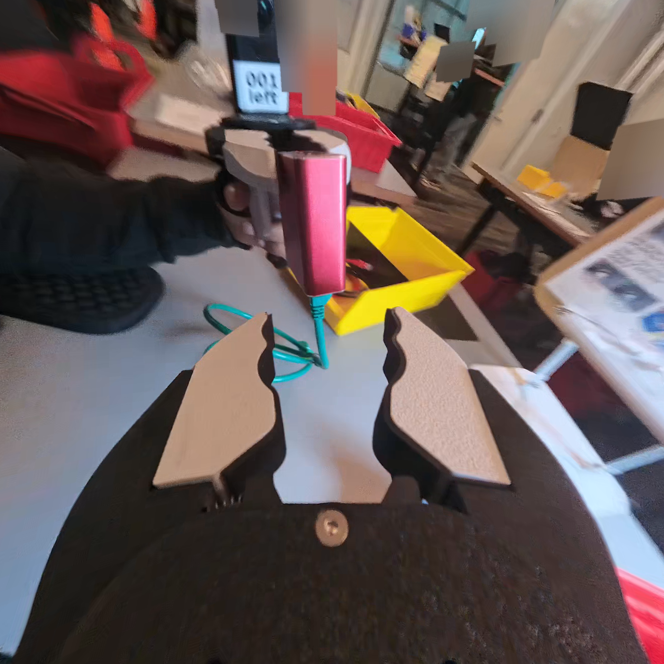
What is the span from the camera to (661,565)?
0.346 meters

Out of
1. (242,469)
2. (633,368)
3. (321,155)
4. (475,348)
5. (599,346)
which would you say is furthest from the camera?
(475,348)

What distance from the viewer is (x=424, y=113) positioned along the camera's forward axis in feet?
10.373

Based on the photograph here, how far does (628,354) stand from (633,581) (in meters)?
0.220

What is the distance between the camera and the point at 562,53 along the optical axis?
12.661 ft

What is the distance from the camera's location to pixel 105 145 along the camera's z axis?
60.9 centimetres

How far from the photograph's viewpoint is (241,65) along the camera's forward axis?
203 mm

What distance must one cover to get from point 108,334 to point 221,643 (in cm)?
38.0

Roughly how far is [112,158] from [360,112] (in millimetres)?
762

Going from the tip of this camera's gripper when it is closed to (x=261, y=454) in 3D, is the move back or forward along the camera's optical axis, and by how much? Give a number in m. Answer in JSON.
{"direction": "back", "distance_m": 0.075}

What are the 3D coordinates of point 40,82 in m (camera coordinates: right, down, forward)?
(-0.758, -0.649, 0.724)

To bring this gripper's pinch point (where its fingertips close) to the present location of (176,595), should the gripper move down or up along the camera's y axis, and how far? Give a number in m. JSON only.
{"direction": "down", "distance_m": 0.048}

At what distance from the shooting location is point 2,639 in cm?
17.4

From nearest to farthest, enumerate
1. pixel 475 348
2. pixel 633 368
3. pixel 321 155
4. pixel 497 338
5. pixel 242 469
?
pixel 242 469 < pixel 321 155 < pixel 633 368 < pixel 475 348 < pixel 497 338

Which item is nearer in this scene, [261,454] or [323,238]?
[261,454]

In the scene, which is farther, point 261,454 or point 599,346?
point 599,346

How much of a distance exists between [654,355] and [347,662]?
0.436m

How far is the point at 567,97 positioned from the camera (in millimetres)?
3746

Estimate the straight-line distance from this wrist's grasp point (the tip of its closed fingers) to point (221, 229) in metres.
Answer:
0.209

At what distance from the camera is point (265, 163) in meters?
0.138

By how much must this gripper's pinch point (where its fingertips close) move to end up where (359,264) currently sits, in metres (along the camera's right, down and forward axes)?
(0.052, -0.118, 0.375)

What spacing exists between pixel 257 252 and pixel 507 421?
0.507 metres

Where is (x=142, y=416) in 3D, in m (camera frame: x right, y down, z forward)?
(-0.051, 0.023, 0.075)

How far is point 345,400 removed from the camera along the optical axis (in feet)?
1.204

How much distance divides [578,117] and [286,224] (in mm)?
2208

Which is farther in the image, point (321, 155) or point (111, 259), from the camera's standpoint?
point (111, 259)

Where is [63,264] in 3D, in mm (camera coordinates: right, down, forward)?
(-292, -74, 303)
